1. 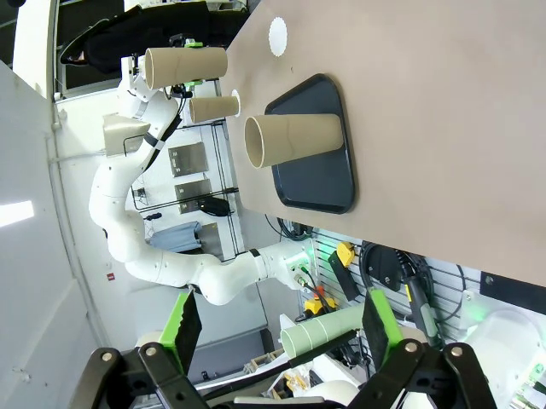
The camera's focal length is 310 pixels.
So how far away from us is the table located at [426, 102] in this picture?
Maybe 34 cm.
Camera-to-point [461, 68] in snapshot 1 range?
About 28 cm from the camera.
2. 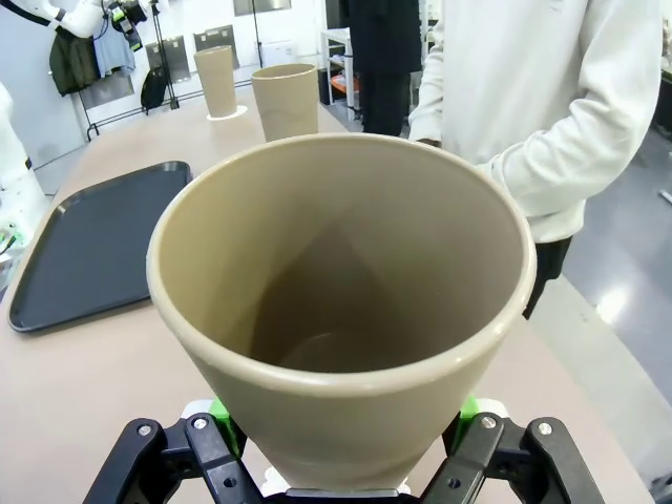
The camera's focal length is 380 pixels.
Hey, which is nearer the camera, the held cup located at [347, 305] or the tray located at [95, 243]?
That's the held cup.
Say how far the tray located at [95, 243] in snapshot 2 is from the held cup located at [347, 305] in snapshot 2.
Somewhere around 47 cm.
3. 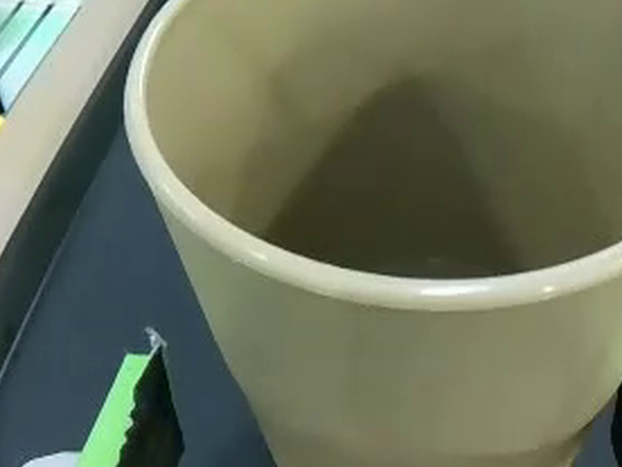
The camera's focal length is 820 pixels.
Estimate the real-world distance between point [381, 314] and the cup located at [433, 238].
Straight line: 9 cm.
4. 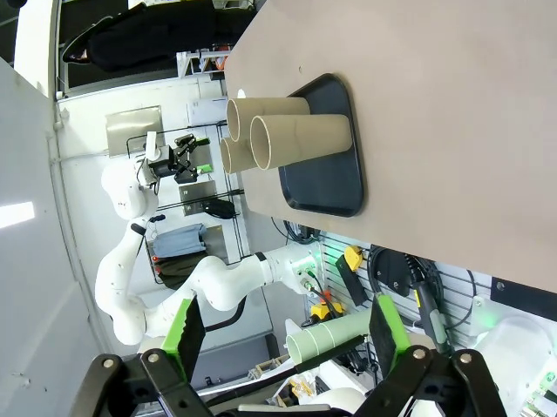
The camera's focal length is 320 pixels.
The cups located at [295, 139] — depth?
About 47 cm.
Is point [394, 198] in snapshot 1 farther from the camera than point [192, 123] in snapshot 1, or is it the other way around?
Point [192, 123] in snapshot 1 is further away.
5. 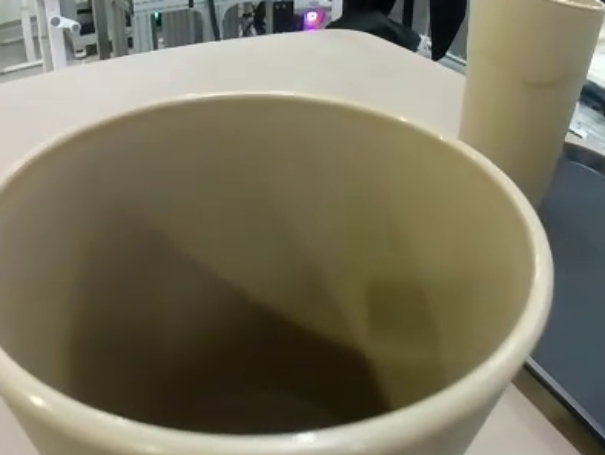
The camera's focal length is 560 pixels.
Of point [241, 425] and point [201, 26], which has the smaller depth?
That's point [241, 425].
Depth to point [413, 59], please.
That's 67 cm.
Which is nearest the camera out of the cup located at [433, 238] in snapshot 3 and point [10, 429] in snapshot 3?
The cup located at [433, 238] in snapshot 3 is nearer the lens.
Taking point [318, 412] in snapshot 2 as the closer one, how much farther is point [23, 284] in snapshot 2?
It's 33 cm deeper.
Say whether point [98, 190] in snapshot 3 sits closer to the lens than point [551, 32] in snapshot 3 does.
No
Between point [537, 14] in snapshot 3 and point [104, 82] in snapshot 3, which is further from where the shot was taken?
That would be point [104, 82] in snapshot 3.
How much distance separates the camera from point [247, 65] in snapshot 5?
Depth: 61 cm.
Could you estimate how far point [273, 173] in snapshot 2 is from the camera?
Point [273, 173] in snapshot 2 sits about 11 cm away.
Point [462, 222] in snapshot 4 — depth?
Around 35 cm.
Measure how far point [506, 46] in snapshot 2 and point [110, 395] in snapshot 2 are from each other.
62 cm or so.
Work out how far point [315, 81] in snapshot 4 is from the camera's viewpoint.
That's 56 cm.
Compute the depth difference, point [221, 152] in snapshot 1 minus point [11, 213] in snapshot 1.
Around 232 cm deeper.
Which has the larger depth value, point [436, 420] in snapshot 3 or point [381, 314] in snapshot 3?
The more distant is point [436, 420] in snapshot 3.
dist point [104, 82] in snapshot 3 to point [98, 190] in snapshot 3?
I get 5 cm.
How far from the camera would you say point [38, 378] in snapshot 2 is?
Somewhere near 29 cm.
